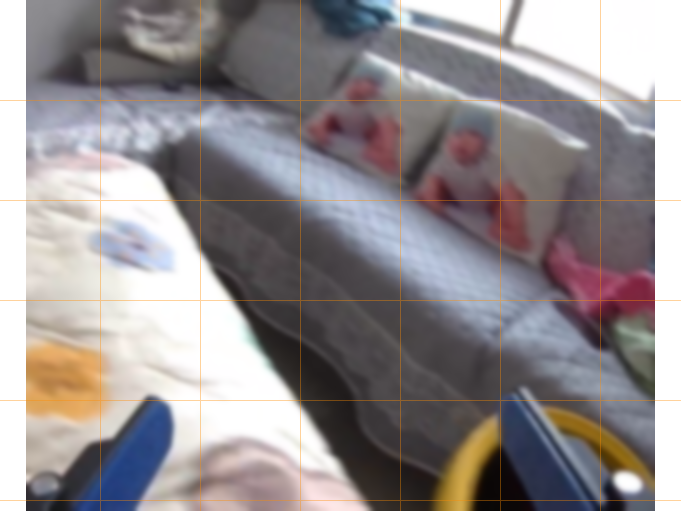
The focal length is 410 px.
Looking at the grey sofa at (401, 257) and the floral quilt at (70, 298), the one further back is the grey sofa.
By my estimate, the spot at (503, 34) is 148.6 cm from the camera.
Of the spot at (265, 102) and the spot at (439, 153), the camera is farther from the spot at (265, 102).
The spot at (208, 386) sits 23.0 cm from the camera.
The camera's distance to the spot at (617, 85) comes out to 126.5 cm.
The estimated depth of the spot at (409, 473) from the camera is 73.6 cm.
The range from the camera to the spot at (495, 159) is 97.4 cm.
